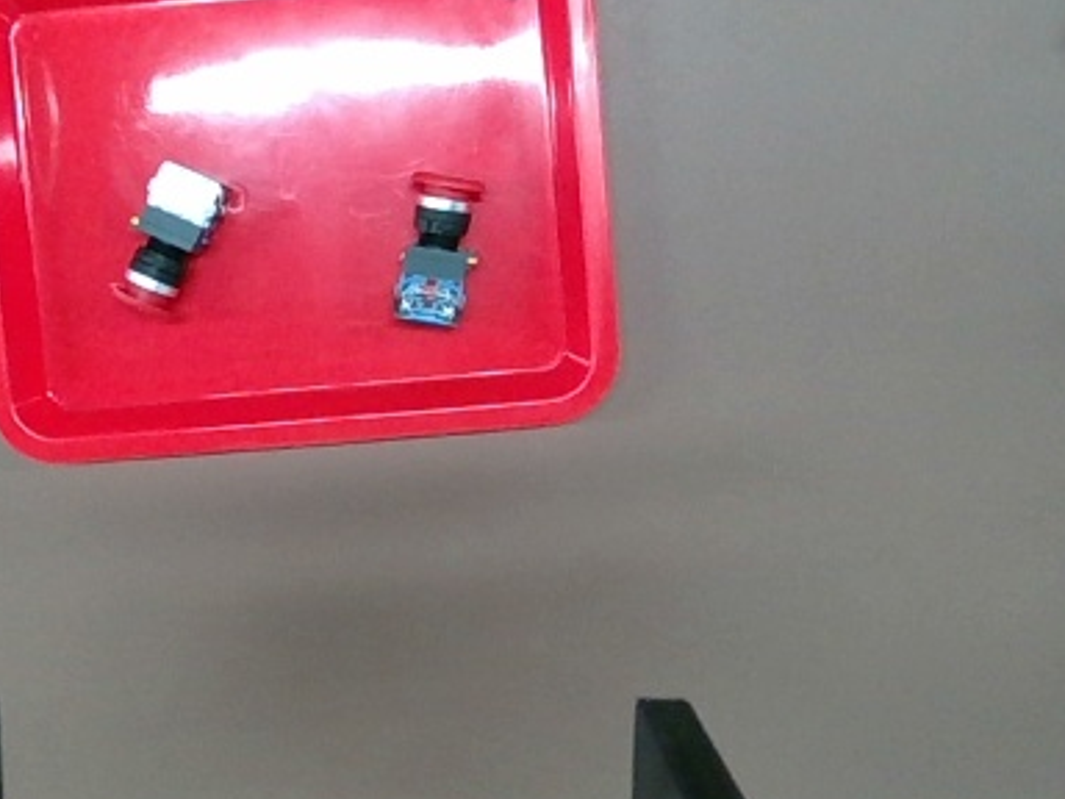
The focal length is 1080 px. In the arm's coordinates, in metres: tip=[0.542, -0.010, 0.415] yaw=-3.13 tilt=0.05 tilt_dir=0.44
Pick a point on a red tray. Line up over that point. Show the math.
Red tray: at (328, 65)
Spot straight below the gripper: (404, 346)
Error right in the image: about -0.038 m
Error up in the image: about 0.150 m
Image right, in the arm's axes = (cos(yaw), sin(yaw)) = (cos(-3.13), sin(-3.13)) = (-1.000, -0.012)
Image up, in the arm's axes = (-sin(yaw), cos(yaw)) = (0.012, -1.000)
Move = error right * image right + error up * image up = -0.038 * (-1.000, -0.012) + 0.150 * (0.012, -1.000) = (0.040, -0.150) m
Target = tip + move = (0.542, -0.010) + (0.040, -0.150) = (0.582, -0.160) m
Length of the move = sqrt(0.040^2 + (-0.150)^2) = 0.155 m
Lined up before the move (within 0.02 m)? 0.155 >= 0.02, so no
